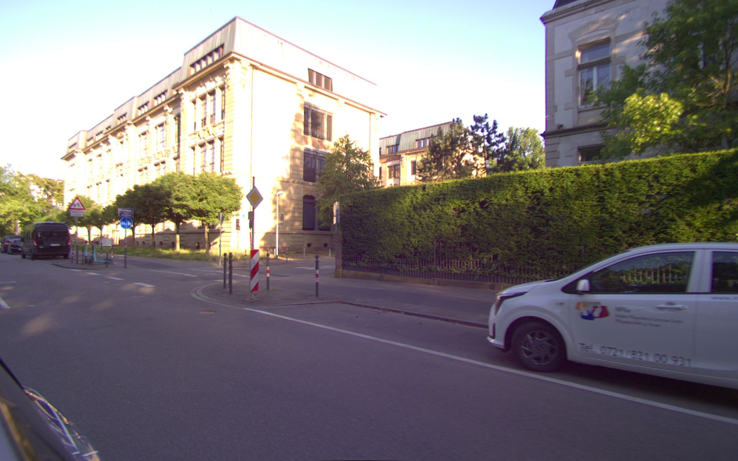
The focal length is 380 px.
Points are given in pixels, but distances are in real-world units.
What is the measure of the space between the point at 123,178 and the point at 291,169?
30647mm

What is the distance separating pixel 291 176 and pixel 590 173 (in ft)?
101

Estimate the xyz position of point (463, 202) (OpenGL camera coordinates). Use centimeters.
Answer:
(308, 80, -1180)

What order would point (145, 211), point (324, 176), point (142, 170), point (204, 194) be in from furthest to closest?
point (142, 170)
point (324, 176)
point (145, 211)
point (204, 194)

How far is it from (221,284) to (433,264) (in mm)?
6461

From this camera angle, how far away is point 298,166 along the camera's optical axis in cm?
3783

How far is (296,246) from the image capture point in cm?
3710

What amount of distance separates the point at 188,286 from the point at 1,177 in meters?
78.9

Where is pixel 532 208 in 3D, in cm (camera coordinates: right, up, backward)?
(457, 54, -1034)

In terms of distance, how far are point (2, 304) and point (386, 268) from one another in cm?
984

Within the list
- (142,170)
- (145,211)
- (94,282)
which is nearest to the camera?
(94,282)

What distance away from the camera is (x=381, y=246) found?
13.5 meters

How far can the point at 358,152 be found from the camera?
1410 inches

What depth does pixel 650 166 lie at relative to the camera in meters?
8.56

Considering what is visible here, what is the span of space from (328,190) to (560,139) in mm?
24233

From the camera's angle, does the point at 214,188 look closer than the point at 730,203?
No

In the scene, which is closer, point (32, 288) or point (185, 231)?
point (32, 288)

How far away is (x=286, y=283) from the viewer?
11.0 metres

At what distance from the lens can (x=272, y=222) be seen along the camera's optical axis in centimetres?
3567

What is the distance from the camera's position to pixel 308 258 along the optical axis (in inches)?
1069

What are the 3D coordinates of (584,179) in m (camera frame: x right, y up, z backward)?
(5.44, 1.20, -9.44)

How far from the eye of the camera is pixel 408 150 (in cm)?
6620

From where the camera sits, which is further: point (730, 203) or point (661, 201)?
point (661, 201)
